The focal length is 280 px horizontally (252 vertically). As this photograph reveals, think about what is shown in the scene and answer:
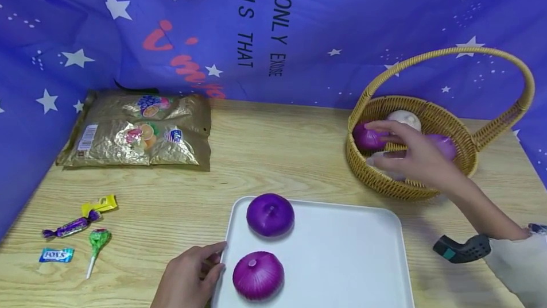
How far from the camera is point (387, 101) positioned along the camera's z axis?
2.026 feet

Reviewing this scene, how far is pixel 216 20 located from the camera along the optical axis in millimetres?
463

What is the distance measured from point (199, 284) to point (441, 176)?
0.352 meters

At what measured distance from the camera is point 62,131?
1.921ft

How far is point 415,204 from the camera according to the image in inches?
20.98

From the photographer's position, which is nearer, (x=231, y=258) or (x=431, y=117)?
(x=231, y=258)

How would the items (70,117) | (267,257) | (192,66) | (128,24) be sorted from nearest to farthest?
(267,257) < (128,24) < (192,66) < (70,117)

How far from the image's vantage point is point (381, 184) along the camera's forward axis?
0.503 meters

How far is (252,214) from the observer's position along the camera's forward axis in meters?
0.467

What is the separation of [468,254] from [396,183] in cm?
17.7

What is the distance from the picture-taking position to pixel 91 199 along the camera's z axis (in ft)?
1.715

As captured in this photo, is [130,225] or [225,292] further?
[130,225]

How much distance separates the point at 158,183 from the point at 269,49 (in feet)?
1.120

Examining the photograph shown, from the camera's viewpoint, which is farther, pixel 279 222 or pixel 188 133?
pixel 188 133

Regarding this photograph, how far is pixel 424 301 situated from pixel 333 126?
41.1 centimetres

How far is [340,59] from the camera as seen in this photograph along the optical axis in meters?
0.519

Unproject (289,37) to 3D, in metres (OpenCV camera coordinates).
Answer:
(0.026, -0.209, 0.449)

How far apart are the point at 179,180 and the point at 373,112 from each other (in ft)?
1.463

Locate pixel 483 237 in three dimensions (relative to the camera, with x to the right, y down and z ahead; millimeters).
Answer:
(253, 112, 328)

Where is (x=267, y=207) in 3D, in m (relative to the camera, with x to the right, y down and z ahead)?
(-0.008, 0.094, 0.454)

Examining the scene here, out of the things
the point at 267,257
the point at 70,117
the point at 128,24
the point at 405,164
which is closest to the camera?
the point at 405,164

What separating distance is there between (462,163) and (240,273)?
47.9 centimetres

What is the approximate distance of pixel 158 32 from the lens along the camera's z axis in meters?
0.491
